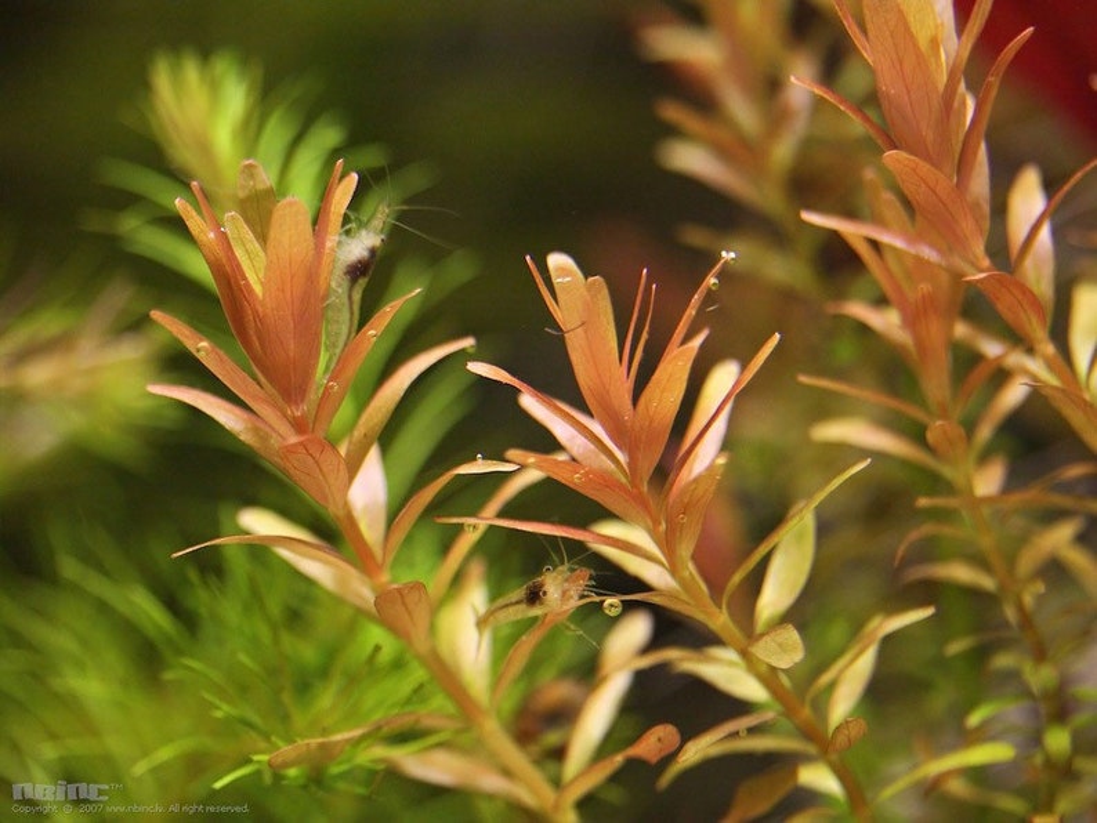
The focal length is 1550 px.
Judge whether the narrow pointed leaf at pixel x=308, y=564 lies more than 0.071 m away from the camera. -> Yep.
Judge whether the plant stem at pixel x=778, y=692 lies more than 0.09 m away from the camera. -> Yep.
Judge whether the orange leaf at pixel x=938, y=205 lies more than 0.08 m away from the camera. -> Yep.
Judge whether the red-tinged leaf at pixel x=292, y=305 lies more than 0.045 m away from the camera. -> Yep.
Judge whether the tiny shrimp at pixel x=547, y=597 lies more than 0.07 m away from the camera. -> Yep.
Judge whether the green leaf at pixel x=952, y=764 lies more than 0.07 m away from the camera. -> Yep.
